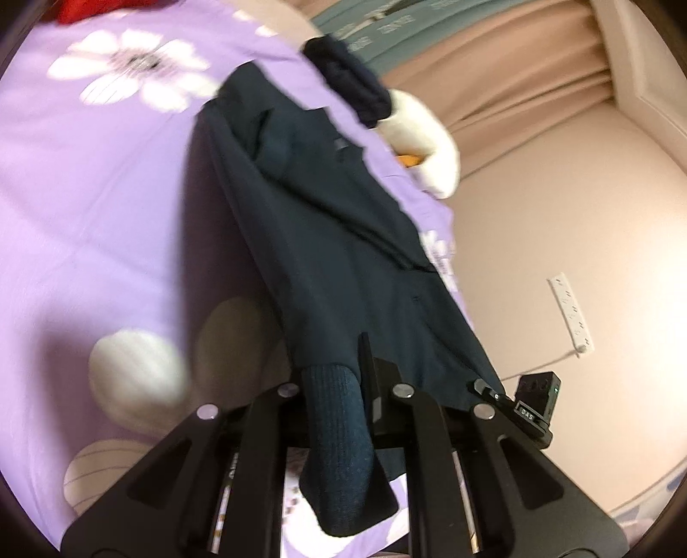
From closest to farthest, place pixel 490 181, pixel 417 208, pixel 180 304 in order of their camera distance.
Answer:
pixel 180 304, pixel 417 208, pixel 490 181

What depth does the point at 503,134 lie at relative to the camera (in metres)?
1.29

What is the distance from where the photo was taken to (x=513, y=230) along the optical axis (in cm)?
123.2

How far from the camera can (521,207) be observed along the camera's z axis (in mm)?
1239

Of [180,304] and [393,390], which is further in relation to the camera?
[180,304]

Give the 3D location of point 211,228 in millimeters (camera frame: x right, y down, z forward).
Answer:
(-108, -36, 194)

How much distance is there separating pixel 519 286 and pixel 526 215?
1.419 feet

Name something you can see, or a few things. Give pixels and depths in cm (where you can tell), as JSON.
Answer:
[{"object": "dark garment", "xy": [352, 81], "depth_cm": 54.2}, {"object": "dark navy jacket", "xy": [343, 257], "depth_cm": 31.8}, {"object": "power strip", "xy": [571, 309]}, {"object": "purple flowered bedspread", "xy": [86, 193]}, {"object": "white plush", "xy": [424, 142], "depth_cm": 78.7}]

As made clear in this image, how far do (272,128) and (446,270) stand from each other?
768 millimetres

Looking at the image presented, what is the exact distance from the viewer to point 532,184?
122.9cm

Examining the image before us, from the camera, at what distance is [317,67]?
543mm

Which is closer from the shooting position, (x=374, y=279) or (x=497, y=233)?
(x=374, y=279)

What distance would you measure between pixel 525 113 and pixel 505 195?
1.950 ft

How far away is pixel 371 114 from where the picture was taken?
24.64 inches

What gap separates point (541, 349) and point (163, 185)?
1.33 m

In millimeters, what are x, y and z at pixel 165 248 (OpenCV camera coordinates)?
(-125, -17, 154)

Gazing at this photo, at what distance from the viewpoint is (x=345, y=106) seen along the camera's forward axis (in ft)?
1.96

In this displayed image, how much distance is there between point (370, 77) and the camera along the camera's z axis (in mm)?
556
